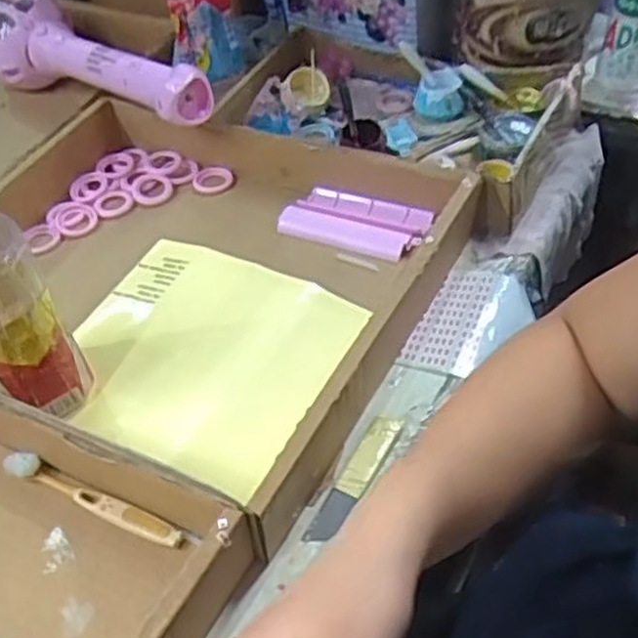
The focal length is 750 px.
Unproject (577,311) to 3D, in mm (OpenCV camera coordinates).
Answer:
(136, -2, 415)

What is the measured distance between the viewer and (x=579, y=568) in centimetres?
48.1

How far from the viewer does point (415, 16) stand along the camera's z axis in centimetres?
76.9

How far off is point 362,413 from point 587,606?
0.18 metres

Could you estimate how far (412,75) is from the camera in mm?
820

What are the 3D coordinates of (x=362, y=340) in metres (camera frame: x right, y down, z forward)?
(0.028, 0.016, 0.500)

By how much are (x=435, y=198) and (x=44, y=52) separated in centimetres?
44.0

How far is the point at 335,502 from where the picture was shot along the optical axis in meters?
0.47

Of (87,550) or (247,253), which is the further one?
(247,253)

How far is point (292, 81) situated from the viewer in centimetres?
78.1

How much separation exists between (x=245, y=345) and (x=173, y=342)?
0.05 m

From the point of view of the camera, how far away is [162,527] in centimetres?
44.3

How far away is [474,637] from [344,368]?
0.19 m

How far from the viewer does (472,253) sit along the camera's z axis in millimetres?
632

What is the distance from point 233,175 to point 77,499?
0.36 m

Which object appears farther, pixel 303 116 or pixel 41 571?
pixel 303 116

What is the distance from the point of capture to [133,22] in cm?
84.5

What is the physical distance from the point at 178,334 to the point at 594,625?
338mm

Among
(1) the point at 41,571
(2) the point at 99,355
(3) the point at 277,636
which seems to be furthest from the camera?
(2) the point at 99,355

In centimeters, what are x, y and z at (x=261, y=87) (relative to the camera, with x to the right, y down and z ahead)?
(-5.8, -22.1, 76.7)

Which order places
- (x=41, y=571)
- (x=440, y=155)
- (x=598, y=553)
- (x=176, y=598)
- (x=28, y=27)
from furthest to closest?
(x=28, y=27) → (x=440, y=155) → (x=598, y=553) → (x=41, y=571) → (x=176, y=598)

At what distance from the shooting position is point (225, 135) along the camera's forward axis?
2.327ft

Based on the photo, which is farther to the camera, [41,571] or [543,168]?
[543,168]
